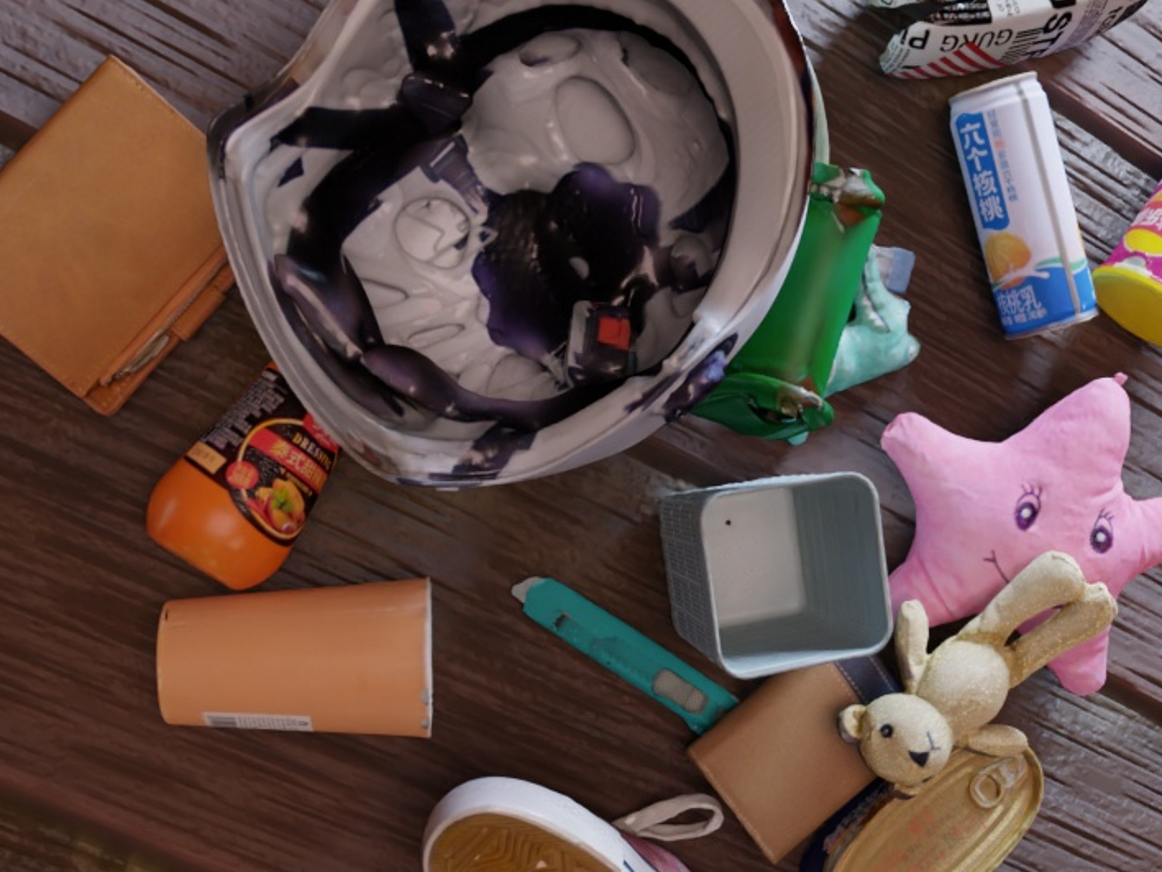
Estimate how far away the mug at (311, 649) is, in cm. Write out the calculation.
Opposite edges: (155, 658), (432, 658)
True span across the line of sight ≈ 13.3 cm
Span in pixels = 432 − 155 = 277 px
Focal length ≈ 1510 px
Depth = focal length × true span ÷ span in pixels = 1510 × 13.3 ÷ 277 = 72.5 cm
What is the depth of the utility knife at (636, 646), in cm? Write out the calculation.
Opposite edges: (521, 580), (719, 719)
True span across the line of sight ≈ 12.8 cm
Span in pixels = √((719 − 521)² + (719 − 580)²) = 242 px
Depth = focal length × true span ÷ span in pixels = 1510 × 12.8 ÷ 242 = 79.9 cm
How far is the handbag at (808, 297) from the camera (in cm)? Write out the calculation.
Opposite edges: (868, 171), (738, 432)
True span across the line of sight ≈ 14.0 cm
Span in pixels = √((868 − 738)² + (432 − 171)²) = 292 px
Depth = focal length × true span ÷ span in pixels = 1510 × 14.0 ÷ 292 = 72.4 cm
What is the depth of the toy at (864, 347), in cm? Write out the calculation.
Opposite edges: (885, 248), (825, 425)
True span across the line of sight ≈ 10.0 cm
Span in pixels = √((885 − 825)² + (425 − 248)²) = 187 px
Depth = focal length × true span ÷ span in pixels = 1510 × 10.0 ÷ 187 = 80.7 cm
